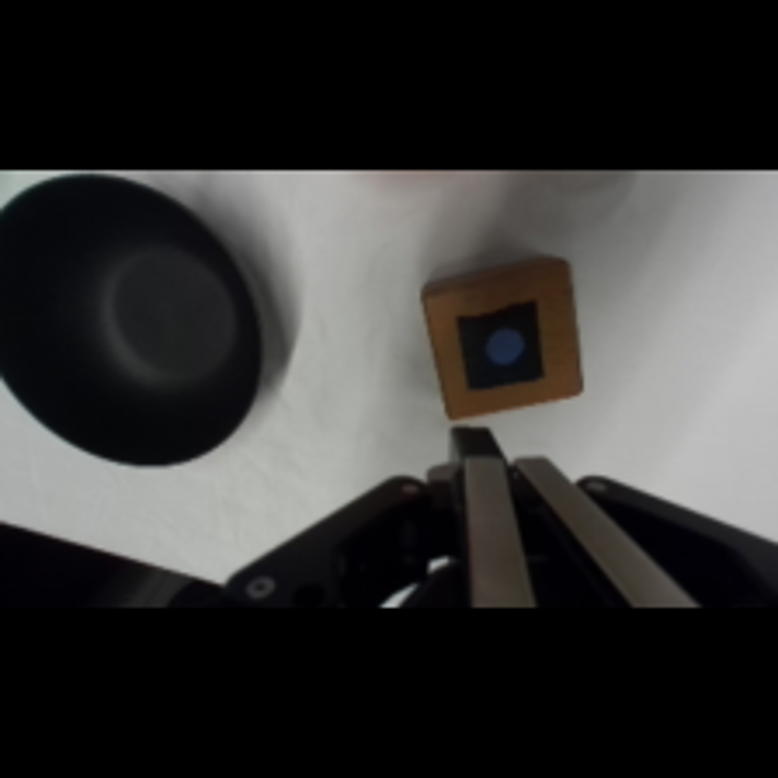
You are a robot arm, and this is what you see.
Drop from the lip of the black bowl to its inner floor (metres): 0.05
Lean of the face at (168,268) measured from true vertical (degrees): 89
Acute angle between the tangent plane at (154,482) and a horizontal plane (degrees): 0
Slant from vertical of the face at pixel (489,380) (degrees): 85
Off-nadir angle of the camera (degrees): 19
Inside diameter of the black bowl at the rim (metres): 0.16
